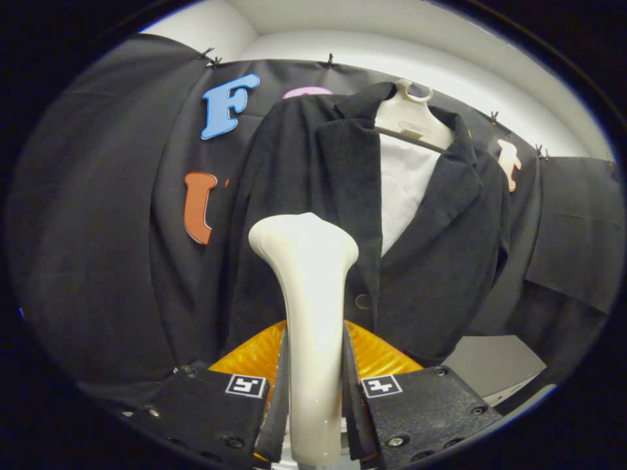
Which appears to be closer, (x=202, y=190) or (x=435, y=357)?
(x=435, y=357)

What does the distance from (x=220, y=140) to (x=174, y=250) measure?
515mm

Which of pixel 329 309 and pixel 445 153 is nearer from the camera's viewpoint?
pixel 329 309

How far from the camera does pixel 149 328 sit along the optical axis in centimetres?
72.7

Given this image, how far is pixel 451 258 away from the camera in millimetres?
225

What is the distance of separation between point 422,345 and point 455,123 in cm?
37.7

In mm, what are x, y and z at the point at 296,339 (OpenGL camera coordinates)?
(-10, -68, -107)

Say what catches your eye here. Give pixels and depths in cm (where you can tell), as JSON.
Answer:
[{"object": "pale hanger", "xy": [411, 121]}, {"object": "garment steamer", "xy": [307, 307], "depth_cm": 11.9}, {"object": "button", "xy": [362, 301], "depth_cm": 22.7}, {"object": "dark jacket", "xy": [352, 215], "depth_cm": 21.8}]

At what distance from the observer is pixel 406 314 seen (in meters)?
0.229

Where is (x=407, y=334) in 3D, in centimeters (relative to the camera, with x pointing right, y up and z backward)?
(12.2, -14.8, -23.0)

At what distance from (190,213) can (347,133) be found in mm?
687

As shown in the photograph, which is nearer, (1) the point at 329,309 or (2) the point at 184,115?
(1) the point at 329,309

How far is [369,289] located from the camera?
0.220 m

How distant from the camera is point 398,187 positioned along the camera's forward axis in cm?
23.4

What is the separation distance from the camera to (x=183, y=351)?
0.882 m

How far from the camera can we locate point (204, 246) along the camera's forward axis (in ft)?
2.353

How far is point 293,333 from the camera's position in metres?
0.111

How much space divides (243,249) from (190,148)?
0.736 m
